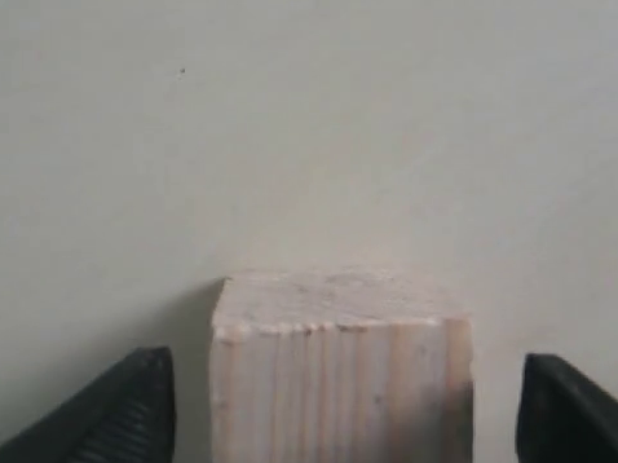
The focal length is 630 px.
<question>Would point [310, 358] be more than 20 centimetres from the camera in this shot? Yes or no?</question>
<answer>no</answer>
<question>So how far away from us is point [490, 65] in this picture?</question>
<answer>16.6 centimetres</answer>
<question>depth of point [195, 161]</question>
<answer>16.6 centimetres</answer>
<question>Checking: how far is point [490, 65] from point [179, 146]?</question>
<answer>8.4 centimetres</answer>
